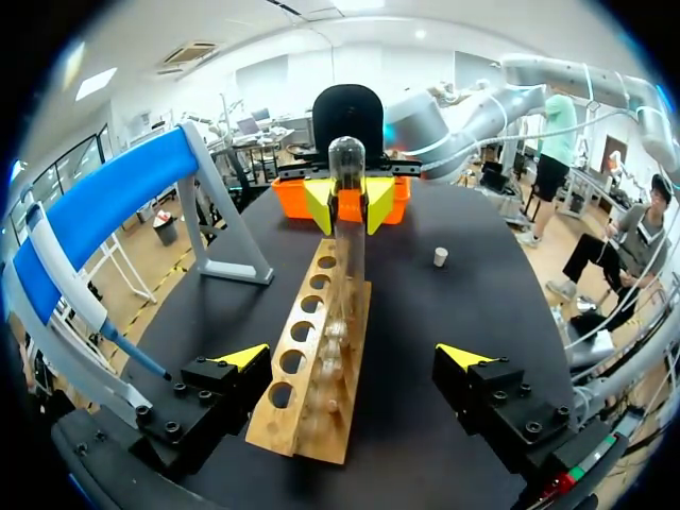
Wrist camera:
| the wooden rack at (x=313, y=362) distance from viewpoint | 16.7 centimeters |
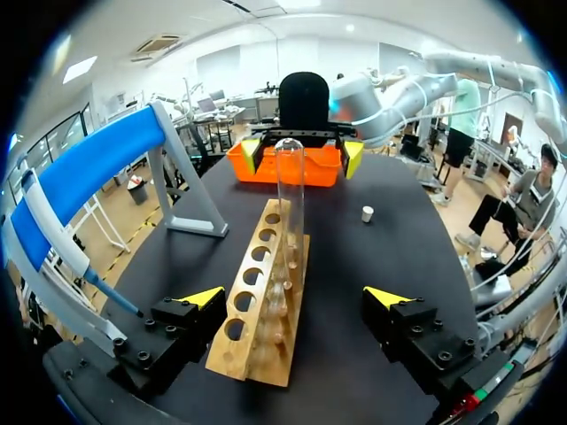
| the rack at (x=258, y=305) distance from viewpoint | 16.2 centimeters |
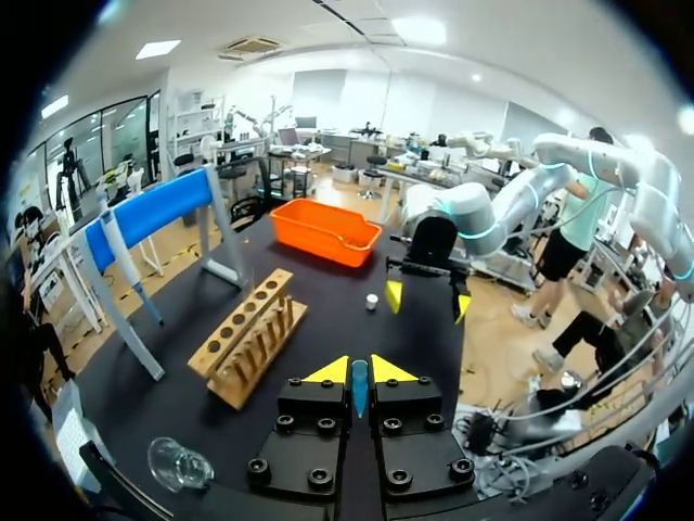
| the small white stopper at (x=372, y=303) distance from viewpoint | 47.4 centimeters |
